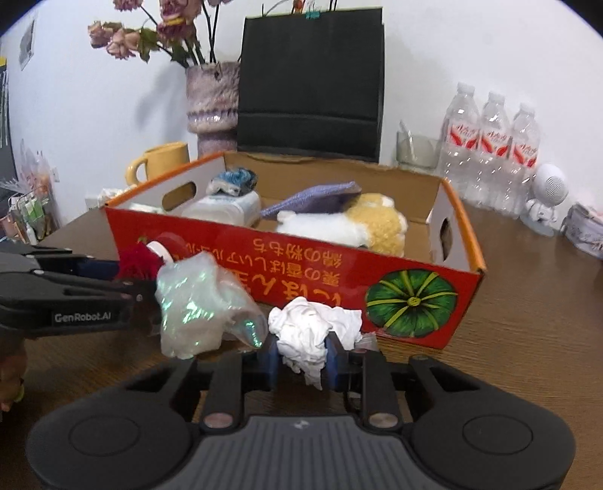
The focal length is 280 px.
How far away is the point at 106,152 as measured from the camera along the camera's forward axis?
2.630 ft

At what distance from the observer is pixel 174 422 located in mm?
51

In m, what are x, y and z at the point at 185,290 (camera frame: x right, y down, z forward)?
(-0.070, 0.011, 0.157)

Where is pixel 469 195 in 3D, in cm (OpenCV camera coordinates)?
(32.4, -14.8, 45.9)

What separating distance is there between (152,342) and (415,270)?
0.193 m

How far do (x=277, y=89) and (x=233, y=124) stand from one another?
128 mm

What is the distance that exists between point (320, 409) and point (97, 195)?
1289 mm

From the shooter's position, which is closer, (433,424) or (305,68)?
(433,424)

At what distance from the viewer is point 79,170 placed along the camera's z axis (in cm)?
92.9

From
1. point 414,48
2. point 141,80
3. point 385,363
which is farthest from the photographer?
point 141,80

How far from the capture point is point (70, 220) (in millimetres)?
1183

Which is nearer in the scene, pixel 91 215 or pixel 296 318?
pixel 296 318

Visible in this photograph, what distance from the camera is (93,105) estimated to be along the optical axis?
706 mm

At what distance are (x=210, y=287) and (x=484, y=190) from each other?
0.518 meters

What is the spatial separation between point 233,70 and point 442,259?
513 millimetres

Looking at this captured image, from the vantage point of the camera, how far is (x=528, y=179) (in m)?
0.377

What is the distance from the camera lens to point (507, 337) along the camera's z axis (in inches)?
7.64

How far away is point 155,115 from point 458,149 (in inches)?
31.24

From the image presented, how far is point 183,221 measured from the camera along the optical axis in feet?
0.640

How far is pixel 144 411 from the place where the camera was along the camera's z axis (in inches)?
2.08

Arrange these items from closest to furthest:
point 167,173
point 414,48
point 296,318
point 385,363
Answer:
point 385,363 → point 296,318 → point 167,173 → point 414,48

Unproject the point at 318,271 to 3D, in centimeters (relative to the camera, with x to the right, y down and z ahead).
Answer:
(1.1, 0.0, 18.1)

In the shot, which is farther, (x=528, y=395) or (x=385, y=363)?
(x=528, y=395)
